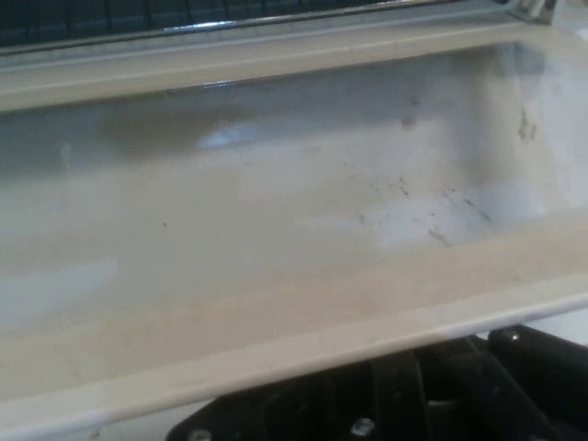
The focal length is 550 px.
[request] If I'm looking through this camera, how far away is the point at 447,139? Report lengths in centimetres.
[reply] The image puts the point at 447,139 at a depth of 37.2 centimetres.
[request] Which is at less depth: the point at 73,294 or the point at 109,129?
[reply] Out of the point at 73,294 and the point at 109,129, closest to the camera is the point at 73,294.
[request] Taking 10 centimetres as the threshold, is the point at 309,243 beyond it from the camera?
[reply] yes
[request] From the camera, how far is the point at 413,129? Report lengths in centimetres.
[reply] Relative to the camera, the point at 413,129 sits at a depth of 37.4 centimetres.
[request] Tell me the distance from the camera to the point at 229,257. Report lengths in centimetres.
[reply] The camera is separated from the point at 229,257 by 31.8 centimetres.
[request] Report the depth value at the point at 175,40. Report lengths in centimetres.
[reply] From where the picture was taken, the point at 175,40 is about 35.2 centimetres away.
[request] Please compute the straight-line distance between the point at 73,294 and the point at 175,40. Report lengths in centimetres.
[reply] Straight-line distance, the point at 73,294 to the point at 175,40: 16.7 centimetres.
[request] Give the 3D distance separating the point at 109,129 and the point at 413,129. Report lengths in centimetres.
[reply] A string stretched from the point at 109,129 to the point at 413,129 would measure 19.8 centimetres.
